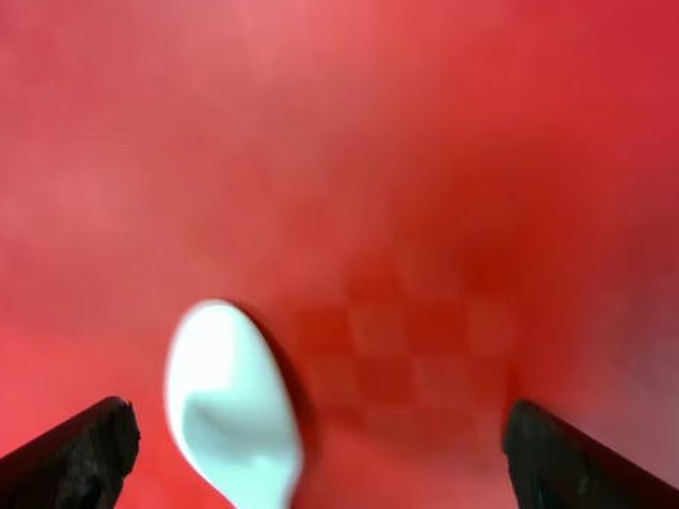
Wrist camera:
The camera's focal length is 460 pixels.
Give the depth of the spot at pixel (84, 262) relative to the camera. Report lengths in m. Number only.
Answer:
0.122
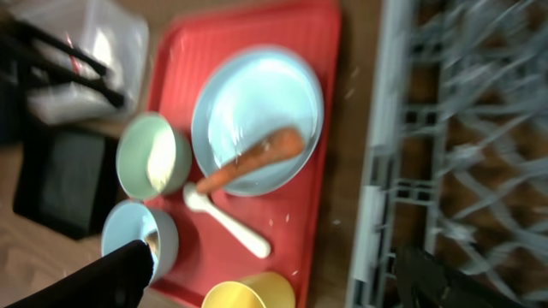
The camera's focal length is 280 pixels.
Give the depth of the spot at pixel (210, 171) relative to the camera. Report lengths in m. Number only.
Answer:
0.366
